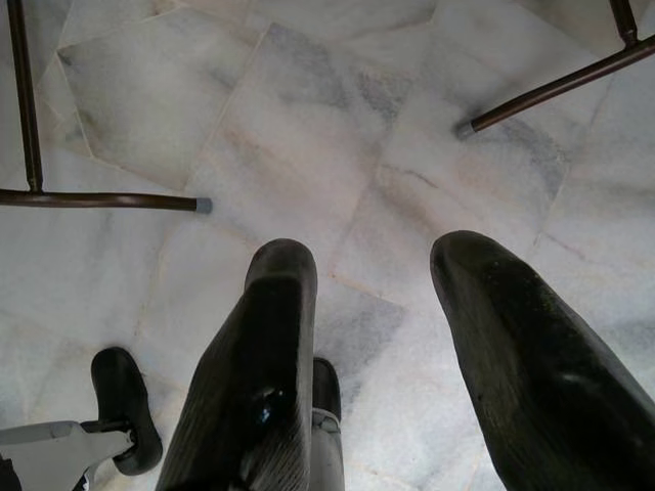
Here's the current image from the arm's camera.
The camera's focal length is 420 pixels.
How far from the camera would you say point 382,136 is in inches? No need to be exact. approx. 26 inches
Distance of point 190,182 from camera < 10 inches? (yes/no) no
Estimate the camera's range to point 356,351. In inches, please. No need to be exact. approx. 25 inches
How far away does point 324,182 sit from the point where this was shot in inches? No need to be exact. approx. 26 inches
please estimate depth for point 291,81
In inches, please. No need to be exact. approx. 27 inches
